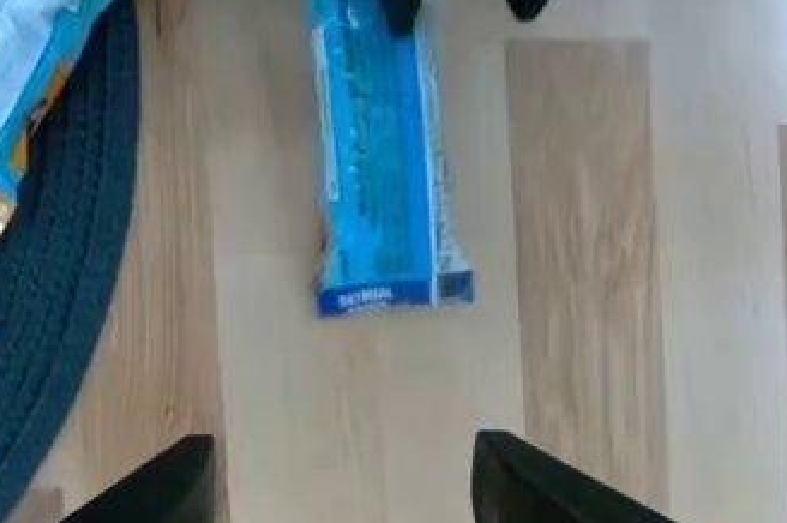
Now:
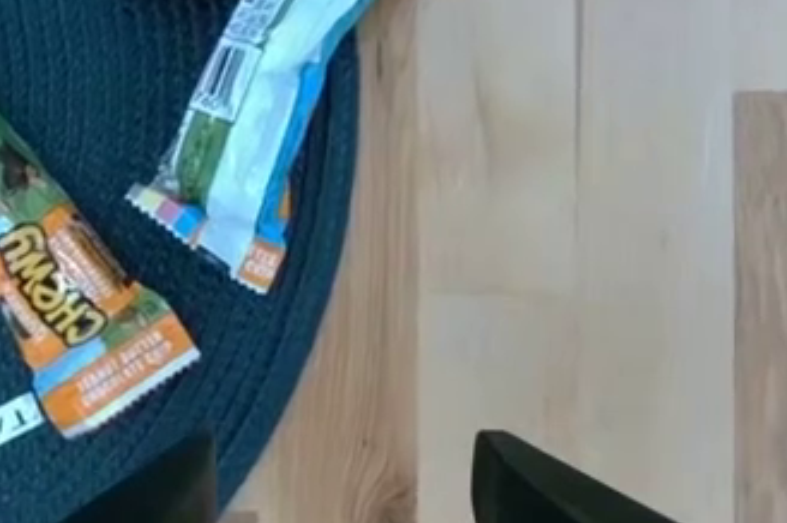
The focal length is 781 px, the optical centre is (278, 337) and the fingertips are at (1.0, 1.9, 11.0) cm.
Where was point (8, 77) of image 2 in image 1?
out of view
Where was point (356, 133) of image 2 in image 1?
[135, 90]
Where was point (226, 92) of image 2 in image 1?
out of view
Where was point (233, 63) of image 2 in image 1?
out of view
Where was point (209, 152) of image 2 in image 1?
out of view
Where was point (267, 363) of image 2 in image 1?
[59, 333]
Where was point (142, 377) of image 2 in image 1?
out of view
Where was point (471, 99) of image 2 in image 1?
[253, 55]
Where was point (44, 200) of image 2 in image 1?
out of view
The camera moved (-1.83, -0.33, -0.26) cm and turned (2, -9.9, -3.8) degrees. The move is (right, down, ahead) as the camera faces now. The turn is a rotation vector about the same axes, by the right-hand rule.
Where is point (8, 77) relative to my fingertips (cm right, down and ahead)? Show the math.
Same point in image 1: out of view, so can't triangulate
Depth: about 21.1 cm
Right of the camera = (x - centre x) * depth / focal length = (8 - 278) * 21.1 / 781 = -7.3 cm
Down from the camera = (y - centre y) * depth / focal length = (77 - 337) * 21.1 / 781 = -7.0 cm
From the fingertips = (right, down, depth) - fingertips = (-7.3, -7.0, 21.1) - (1.0, 1.9, 11.0) = (-8.3, -8.9, 10.1) cm
Between the fingers? no
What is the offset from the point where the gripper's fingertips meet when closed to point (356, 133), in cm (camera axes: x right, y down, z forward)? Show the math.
Same point in image 1: (135, 90)
Lens distortion: small
Corrected for the turn = (135, 90) rotated by (-2, 9.9, 3.8) degrees = (287, 119)
Parallax in x = 287 - 356 = -69 px
Pixels from centre = 287 - 278 = 9 px
Depth = (focal length * move right - pixels from centre * move ahead) / parallax = (781 * (-1.83) - 9 * (-0.26)) / (-69) = (-1429.23 - (-2.34)) / (-69) = -1426.89 / (-69) = 20.7 cm
Right of the camera = (x - centre x) * depth / focal length = (356 - 278) * 20.7 / 781 = 2.1 cm
Down from the camera = (y - centre y) * depth / focal length = (133 - 337) * 20.7 / 781 = -5.4 cm
From the fingertips = (right, down, depth) - fingertips = (2.1, -5.4, 20.7) - (1.0, 1.9, 11.0) = (1.1, -7.3, 9.7) cm
Between the fingers? no
